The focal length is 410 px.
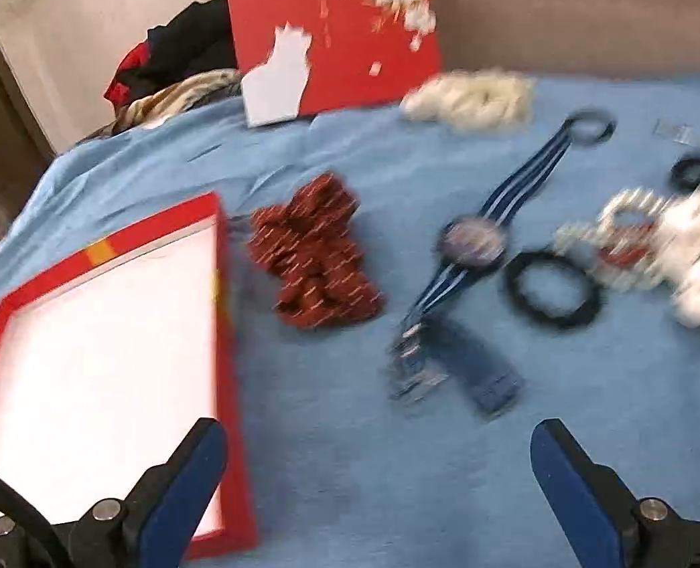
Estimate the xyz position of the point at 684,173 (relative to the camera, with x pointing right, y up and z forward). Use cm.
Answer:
(24.2, 8.7, 22.1)

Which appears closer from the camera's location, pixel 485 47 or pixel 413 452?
pixel 413 452

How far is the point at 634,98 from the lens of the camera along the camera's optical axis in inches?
14.01

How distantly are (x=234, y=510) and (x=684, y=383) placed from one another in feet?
0.69

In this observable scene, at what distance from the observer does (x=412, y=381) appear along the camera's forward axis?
188 millimetres

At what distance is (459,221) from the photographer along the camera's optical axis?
244 millimetres

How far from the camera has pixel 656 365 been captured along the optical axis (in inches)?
6.12

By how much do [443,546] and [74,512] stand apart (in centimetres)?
19.5

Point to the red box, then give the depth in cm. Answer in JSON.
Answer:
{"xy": [95, 357], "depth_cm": 24.6}

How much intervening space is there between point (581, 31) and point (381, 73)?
0.940 ft

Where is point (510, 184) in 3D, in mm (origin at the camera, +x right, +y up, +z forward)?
(107, 68, 258)

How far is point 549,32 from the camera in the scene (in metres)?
0.42

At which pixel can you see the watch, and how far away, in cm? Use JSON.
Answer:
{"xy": [473, 243], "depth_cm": 23.1}

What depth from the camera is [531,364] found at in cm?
17.8

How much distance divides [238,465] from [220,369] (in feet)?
0.15

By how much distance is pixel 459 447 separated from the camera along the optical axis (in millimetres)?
159

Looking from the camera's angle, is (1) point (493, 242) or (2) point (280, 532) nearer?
(2) point (280, 532)

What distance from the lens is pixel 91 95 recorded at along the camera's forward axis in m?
0.88

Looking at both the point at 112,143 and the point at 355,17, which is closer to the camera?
the point at 355,17
